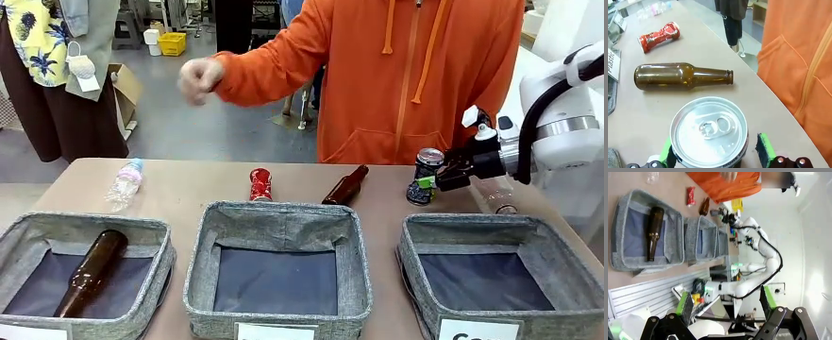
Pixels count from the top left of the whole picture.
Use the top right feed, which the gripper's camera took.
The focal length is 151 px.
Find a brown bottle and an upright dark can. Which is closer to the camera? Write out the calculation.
Brown bottle: pixel (681, 77), depth ≈ 26.4 cm
Upright dark can: pixel (709, 131), depth ≈ 10.3 cm
Compare the depths: 10.3 < 26.4
Closer: upright dark can
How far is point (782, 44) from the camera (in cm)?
23.5
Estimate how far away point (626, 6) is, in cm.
142.5
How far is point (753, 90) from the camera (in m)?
0.283
